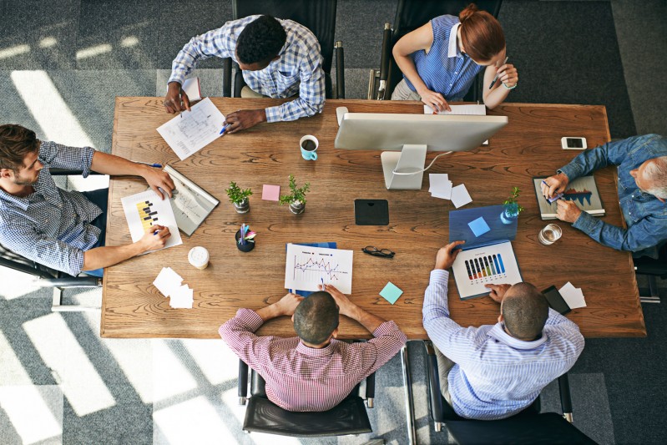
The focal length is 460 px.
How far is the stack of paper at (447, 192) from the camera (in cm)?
212.7
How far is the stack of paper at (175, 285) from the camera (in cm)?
189.8
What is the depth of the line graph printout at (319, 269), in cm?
196.8
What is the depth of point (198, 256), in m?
1.898
